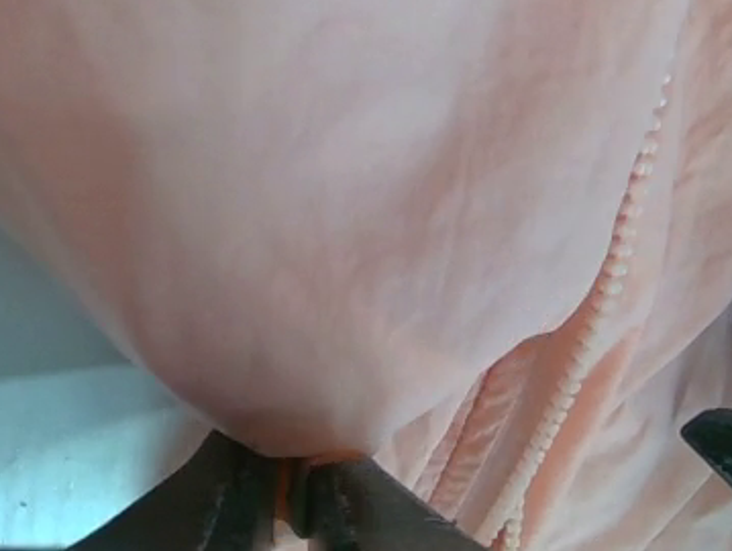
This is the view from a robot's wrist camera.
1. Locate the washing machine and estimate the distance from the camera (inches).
I can't see the washing machine here.
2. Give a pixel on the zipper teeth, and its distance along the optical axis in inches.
(x=622, y=252), 7.5 in
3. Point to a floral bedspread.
No floral bedspread in view, so I can't say.
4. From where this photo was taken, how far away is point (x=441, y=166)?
Approximately 5.5 in.
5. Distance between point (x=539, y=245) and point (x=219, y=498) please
I'd say 3.6 in.
